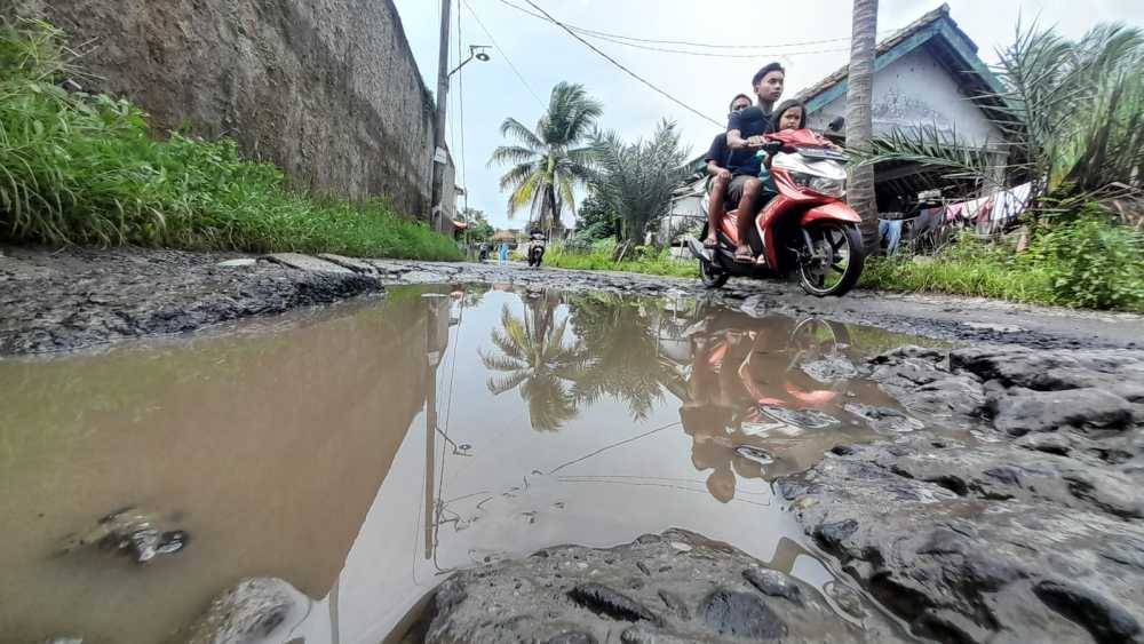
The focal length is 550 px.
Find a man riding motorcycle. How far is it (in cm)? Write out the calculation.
Pixel: (747, 150)
Opposite edges: (736, 260), (765, 65)
Apparent span = sqrt((765 - 736)**2 + (260 - 65)**2) = 197 px
True span ~ 138.0 cm
Distance = focal length * true span / apparent span = 550 * 138.0 / 197 = 385.3 cm
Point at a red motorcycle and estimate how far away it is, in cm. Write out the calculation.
Pixel: (793, 223)
Opposite edges: (717, 287), (843, 154)
Apparent span = sqrt((843 - 717)**2 + (287 - 154)**2) = 183 px
True span ~ 113.1 cm
Distance = focal length * true span / apparent span = 550 * 113.1 / 183 = 339.9 cm
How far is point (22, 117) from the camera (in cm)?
194.8
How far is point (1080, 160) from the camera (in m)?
3.445
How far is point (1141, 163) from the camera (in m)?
3.309
